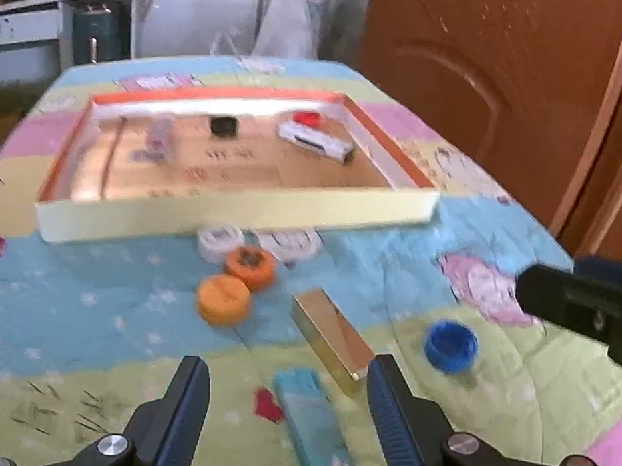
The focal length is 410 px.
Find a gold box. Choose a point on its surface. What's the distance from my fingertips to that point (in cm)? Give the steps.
Where the fingertips would meet: pixel (290, 366), depth ≈ 13.1 cm
Gold box: pixel (332, 344), depth ≈ 20.1 cm
Forward = object depth - fingertip depth = 20.1 - 13.1 = 7.0 cm
Right of the fingertips ≈ 2.1 cm
Down from the fingertips ≈ 0.7 cm
Distance = √(forward² + right² + down²) = √(7.0² + 2.1² + 0.7²) = 7.3 cm
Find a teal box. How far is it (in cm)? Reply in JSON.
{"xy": [326, 454], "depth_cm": 16.2}
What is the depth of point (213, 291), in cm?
22.7
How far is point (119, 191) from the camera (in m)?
0.305
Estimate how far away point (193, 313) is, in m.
0.228
